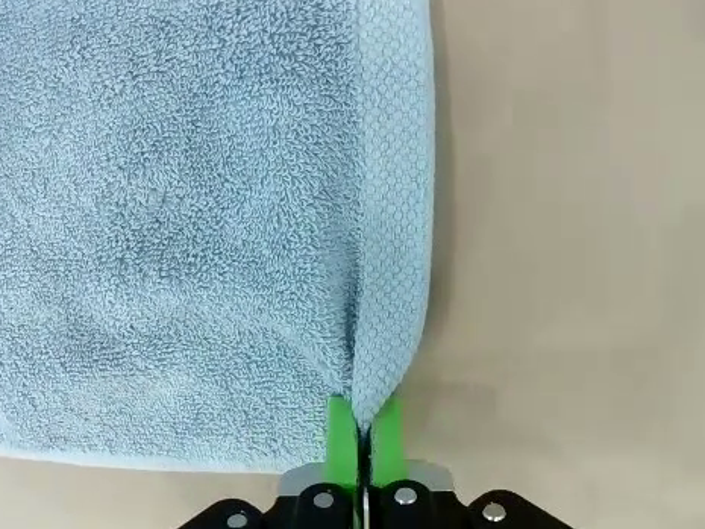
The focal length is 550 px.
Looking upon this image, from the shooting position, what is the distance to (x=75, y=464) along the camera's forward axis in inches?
6.92

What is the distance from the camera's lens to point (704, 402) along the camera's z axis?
0.468ft

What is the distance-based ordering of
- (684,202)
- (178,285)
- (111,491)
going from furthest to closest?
(111,491) → (178,285) → (684,202)

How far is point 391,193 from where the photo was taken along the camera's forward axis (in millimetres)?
133

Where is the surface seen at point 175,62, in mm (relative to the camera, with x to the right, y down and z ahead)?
(-46, -53, 132)

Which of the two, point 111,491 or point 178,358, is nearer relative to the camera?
point 178,358

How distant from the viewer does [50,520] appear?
0.617ft

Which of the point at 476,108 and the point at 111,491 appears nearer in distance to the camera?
the point at 476,108

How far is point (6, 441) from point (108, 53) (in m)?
0.150

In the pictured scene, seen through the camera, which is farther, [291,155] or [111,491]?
[111,491]

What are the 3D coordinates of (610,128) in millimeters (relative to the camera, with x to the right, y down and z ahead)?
(64, -35, 125)

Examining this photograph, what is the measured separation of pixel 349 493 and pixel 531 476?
76 millimetres

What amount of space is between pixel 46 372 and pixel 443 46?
0.522 feet

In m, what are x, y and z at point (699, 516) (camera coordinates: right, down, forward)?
(0.125, 0.090, 0.155)

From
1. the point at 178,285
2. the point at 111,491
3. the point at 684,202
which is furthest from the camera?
the point at 111,491

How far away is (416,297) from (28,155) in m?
0.121

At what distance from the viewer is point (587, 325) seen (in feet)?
0.461

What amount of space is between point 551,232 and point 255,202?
3.01 inches

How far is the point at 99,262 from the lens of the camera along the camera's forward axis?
0.150 meters

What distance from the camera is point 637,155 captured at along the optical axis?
126 mm

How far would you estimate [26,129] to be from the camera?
5.56 inches

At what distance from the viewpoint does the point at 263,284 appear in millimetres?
147

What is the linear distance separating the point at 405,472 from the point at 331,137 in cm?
8.1
